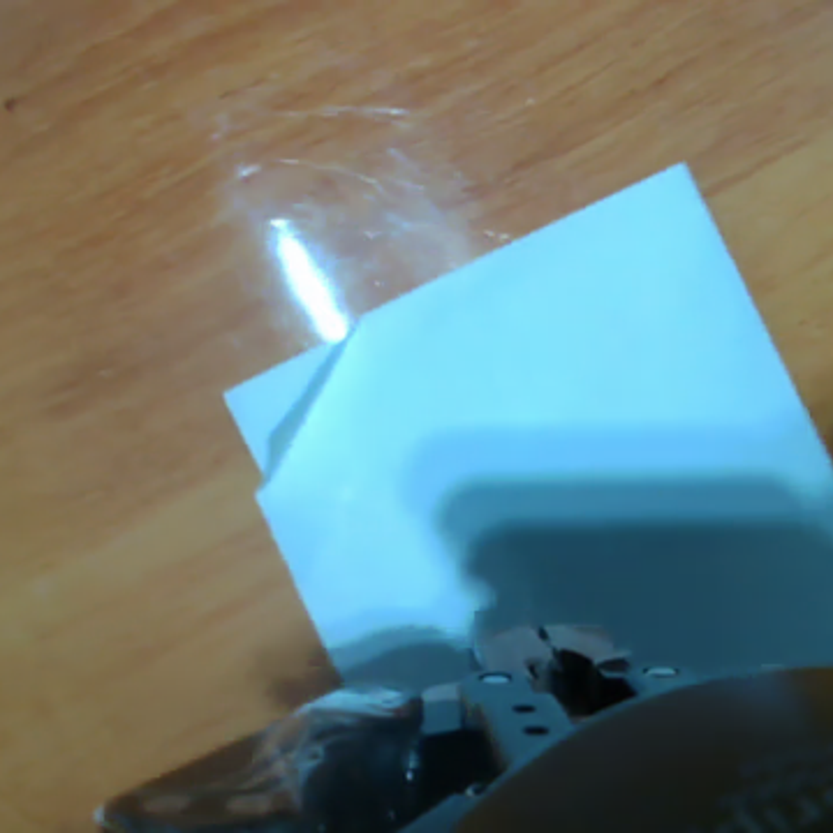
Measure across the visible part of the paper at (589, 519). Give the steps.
True size ≈ 15.1 cm
Edges: (327, 646), (807, 415)
Apparent size = sqrt((807 - 327)^2 + (646 - 415)^2) = 533 px
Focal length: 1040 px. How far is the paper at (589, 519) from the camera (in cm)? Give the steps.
Distance = focal length * true size / apparent size = 1040 * 15.1 / 533 = 29.5 cm
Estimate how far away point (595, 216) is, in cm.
29.7
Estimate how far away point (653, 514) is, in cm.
29.9
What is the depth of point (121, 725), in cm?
30.9
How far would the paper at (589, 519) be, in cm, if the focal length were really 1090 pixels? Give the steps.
Distance = focal length * true size / apparent size = 1090 * 15.1 / 533 = 30.9 cm
